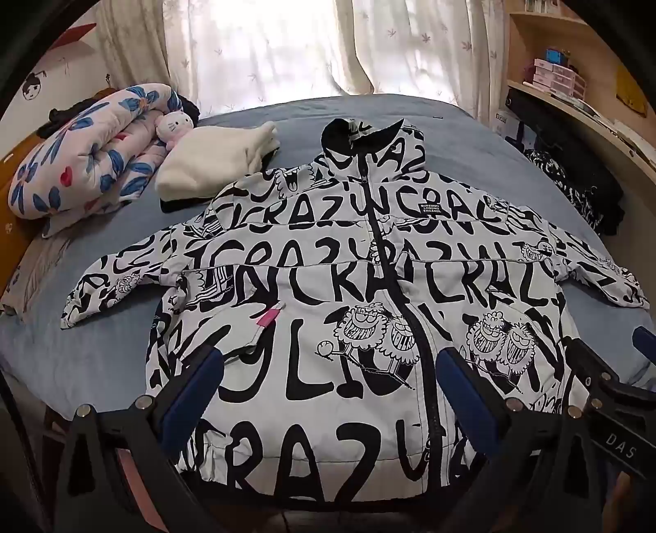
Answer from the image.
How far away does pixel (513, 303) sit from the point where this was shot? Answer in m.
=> 0.273
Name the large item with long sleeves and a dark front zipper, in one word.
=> Jacket
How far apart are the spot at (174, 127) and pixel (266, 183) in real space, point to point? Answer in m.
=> 0.640
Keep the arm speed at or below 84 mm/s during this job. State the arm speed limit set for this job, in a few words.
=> 84 mm/s
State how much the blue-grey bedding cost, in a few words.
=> Can't tell from the photo
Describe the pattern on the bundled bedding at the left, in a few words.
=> Blue leaves and pink hearts
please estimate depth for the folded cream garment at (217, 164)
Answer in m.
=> 0.486
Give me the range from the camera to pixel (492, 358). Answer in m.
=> 0.235
